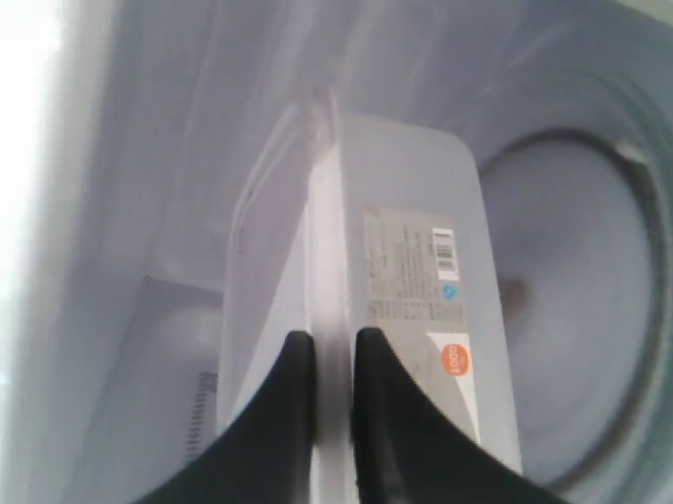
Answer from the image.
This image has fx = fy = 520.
Who's farther from the camera here, the point at <236, 18> or the point at <640, 375>?
the point at <236, 18>

Please report the distance between the lens and the point at <115, 133>. Use centimetres. Round it. Don't use digits.
thirty-three centimetres

Looking at this photo, what's the depth of the point at <123, 486> (centimetres)? Round it. Don't use digits.
twenty-eight centimetres

What is the depth value of the point at <163, 239> (centimetres)? Round it. Don't use digits.
thirty-nine centimetres

